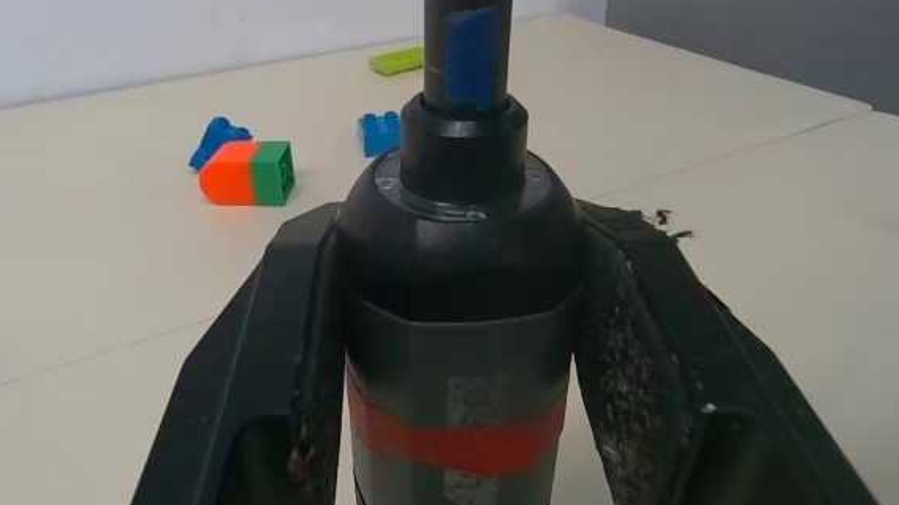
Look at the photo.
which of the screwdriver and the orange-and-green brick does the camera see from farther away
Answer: The orange-and-green brick.
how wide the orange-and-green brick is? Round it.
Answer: I'd put it at 6 cm.
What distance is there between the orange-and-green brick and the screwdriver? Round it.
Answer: approx 31 cm
